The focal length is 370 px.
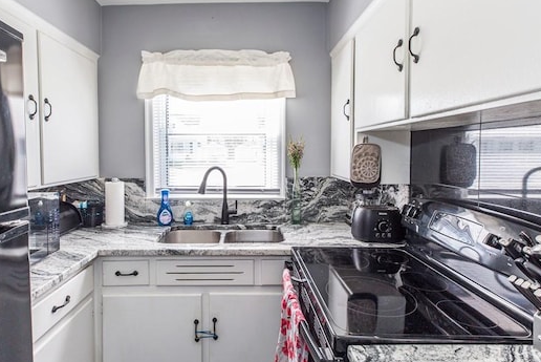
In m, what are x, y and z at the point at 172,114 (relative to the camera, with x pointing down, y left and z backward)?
(-0.47, 0.70, -2.54)

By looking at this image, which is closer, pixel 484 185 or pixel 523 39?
pixel 523 39

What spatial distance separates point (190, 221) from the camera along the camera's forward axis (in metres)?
2.49

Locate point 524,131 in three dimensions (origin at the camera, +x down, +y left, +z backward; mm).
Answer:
(-156, -790, -1200)

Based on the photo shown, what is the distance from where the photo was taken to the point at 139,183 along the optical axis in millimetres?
2545

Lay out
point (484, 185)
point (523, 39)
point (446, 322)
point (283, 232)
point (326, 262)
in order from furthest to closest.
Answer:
1. point (283, 232)
2. point (326, 262)
3. point (484, 185)
4. point (446, 322)
5. point (523, 39)

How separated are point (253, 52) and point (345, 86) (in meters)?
0.72

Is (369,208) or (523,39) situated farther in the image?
(369,208)

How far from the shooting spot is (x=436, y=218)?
5.27 ft

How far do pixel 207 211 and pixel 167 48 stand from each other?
1164 millimetres

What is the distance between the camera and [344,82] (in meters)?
2.15

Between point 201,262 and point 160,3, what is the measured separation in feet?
5.76

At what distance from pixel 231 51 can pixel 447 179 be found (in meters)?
1.57

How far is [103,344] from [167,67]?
172cm

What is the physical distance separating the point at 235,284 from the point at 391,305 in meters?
0.96

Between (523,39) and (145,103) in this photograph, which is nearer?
(523,39)

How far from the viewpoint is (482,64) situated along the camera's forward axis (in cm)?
92

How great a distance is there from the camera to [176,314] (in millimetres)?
1958

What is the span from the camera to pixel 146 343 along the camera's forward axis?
1.96 meters

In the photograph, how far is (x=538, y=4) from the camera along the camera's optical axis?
0.74 metres

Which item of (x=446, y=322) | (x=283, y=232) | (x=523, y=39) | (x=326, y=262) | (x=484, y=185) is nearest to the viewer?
(x=523, y=39)

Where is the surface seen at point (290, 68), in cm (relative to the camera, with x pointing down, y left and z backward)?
(-77, -14, -249)

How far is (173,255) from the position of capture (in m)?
1.90
